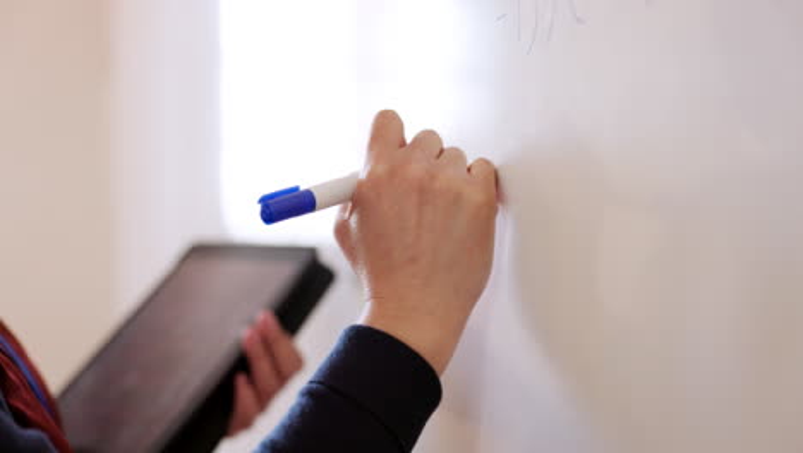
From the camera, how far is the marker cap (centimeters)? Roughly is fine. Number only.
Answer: 58
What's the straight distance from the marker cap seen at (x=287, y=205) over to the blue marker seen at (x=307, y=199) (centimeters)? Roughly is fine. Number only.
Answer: 1
